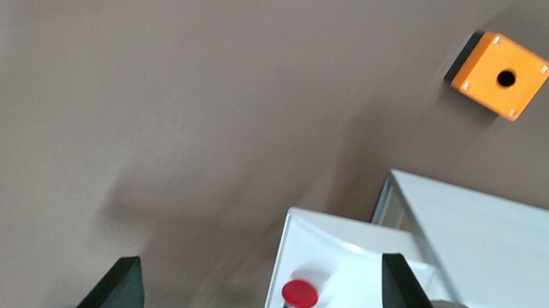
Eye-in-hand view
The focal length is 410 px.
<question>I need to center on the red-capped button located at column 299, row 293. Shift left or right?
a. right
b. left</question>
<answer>a</answer>
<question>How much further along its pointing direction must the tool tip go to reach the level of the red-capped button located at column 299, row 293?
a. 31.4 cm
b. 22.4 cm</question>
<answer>b</answer>
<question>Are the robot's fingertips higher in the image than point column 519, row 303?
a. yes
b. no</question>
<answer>a</answer>
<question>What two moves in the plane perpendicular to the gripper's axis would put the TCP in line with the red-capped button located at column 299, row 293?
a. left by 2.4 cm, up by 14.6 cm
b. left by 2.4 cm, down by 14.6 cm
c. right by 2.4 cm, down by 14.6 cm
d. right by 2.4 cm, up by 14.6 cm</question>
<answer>c</answer>
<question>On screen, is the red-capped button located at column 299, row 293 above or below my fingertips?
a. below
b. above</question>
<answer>a</answer>
